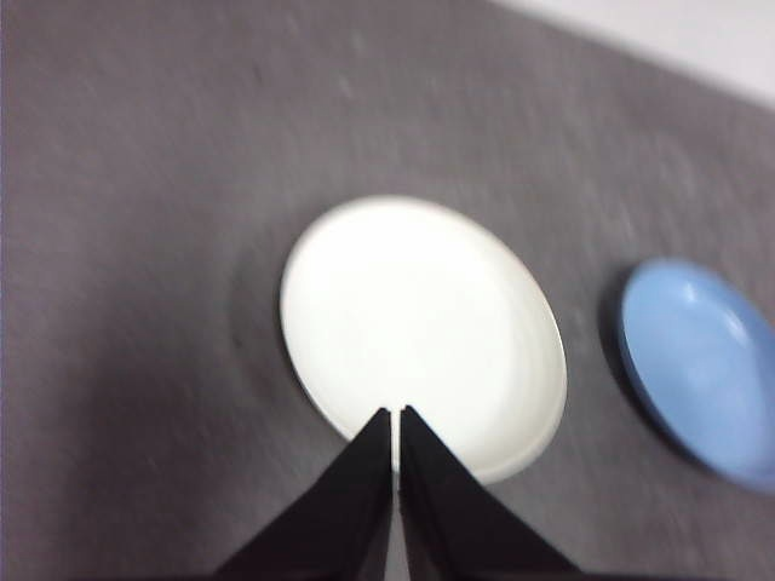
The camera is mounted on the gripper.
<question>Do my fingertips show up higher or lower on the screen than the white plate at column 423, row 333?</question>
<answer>Lower.</answer>
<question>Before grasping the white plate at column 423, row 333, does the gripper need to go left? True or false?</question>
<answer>False.</answer>
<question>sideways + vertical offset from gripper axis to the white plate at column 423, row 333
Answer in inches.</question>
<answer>Right 0.7 in, down 3.5 in.</answer>
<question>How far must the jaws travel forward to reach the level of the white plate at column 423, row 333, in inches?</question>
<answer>Roughly 9.5 in.</answer>
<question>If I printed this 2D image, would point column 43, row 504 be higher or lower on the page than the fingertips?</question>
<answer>Lower.</answer>
